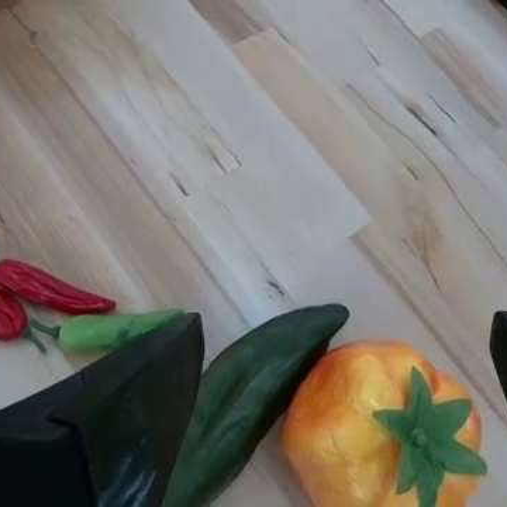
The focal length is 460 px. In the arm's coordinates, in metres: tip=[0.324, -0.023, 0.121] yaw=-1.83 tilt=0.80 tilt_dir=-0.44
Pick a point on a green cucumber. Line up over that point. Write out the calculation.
Green cucumber: pixel (251, 387)
Going straight down, the gripper lands at: (293, 390)
Gap right in the picture ≈ -0.017 m
Gap up in the picture ≈ 0.002 m
Picture right, in the arm's axes = (cos(yaw), sin(yaw)) = (cos(-1.83), sin(-1.83)) = (-0.256, -0.967)
Picture up, in the arm's axes = (-sin(yaw), cos(yaw)) = (0.967, -0.256)
Move = gap right × picture right + gap up × picture up = -0.017 × (-0.256, -0.967) + 0.002 × (0.967, -0.256) = (0.006, 0.016) m
Target = tip + move = (0.324, -0.023) + (0.006, 0.016) = (0.330, -0.007) m
Distance to move = √(0.006² + 0.016²) = 0.017 m
Lined up already (within 0.02 m)? 0.017 < 0.02, so yes
